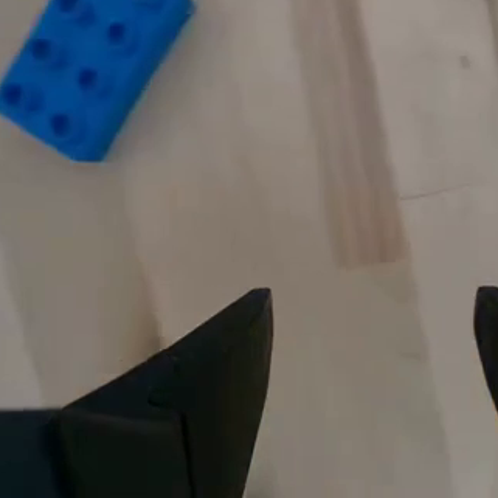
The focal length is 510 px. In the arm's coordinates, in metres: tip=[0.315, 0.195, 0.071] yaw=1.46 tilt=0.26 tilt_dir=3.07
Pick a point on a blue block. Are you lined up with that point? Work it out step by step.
Blue block: pixel (112, 19)
Where the gripper would land: (356, 253)
Gap right in the image ≈ -0.075 m
Gap up in the image ≈ 0.074 m
Image right, in the arm's axes = (cos(yaw), sin(yaw)) = (cos(1.46), sin(1.46)) = (0.111, 0.994)
Image up, in the arm's axes = (-sin(yaw), cos(yaw)) = (-0.994, 0.111)
Move = gap right × image right + gap up × image up = -0.075 × (0.111, 0.994) + 0.074 × (-0.994, 0.111) = (-0.082, -0.066) m
Target = tip + move = (0.315, 0.195) + (-0.082, -0.066) = (0.233, 0.129) m
Distance to move = √((-0.082)² + (-0.066)²) = 0.105 m
Lined up (within 0.02 m)? 0.105 ≥ 0.02, so no
